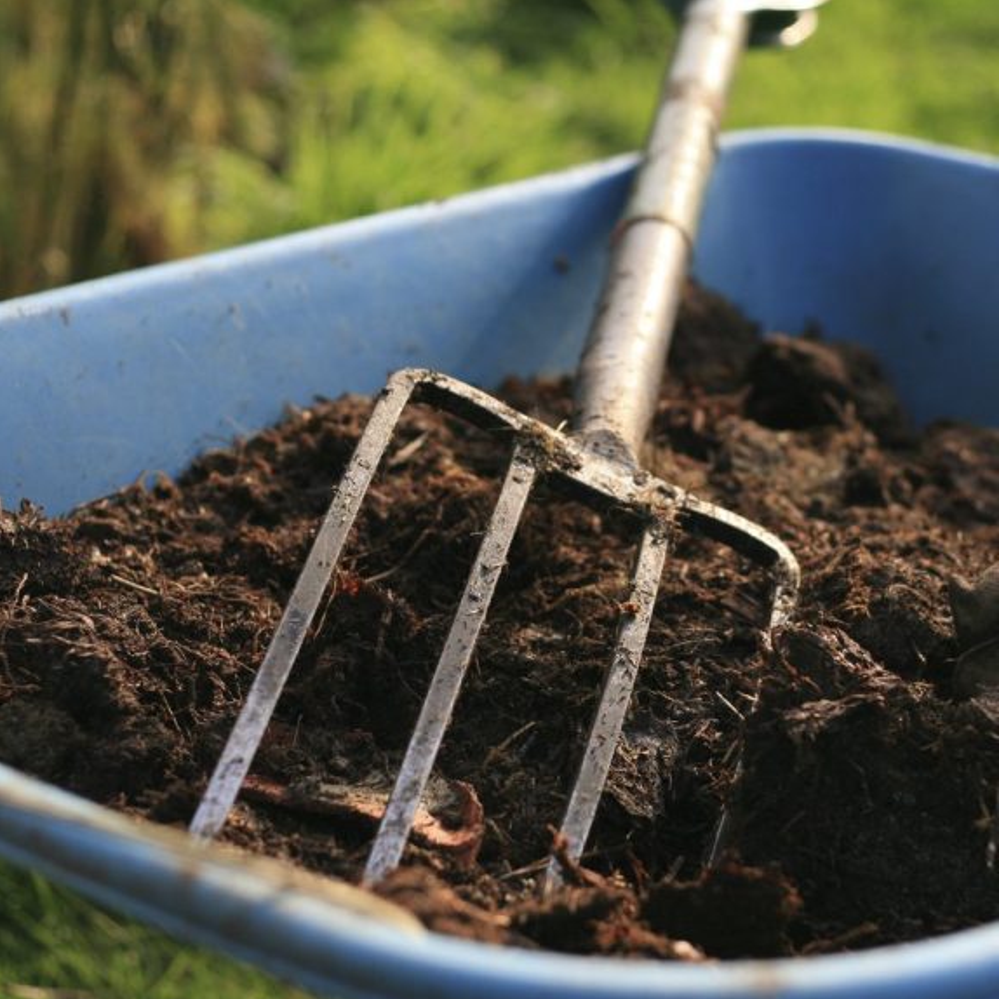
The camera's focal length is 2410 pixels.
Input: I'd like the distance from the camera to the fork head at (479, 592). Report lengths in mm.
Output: 1176 millimeters
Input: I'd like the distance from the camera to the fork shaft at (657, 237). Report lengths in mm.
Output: 1491 millimeters
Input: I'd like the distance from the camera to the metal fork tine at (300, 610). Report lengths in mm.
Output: 1148 millimeters
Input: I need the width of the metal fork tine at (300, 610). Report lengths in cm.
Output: 1.3 centimeters
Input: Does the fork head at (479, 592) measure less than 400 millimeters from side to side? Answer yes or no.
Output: yes
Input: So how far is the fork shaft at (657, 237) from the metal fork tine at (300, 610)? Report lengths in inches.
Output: 18.1 inches
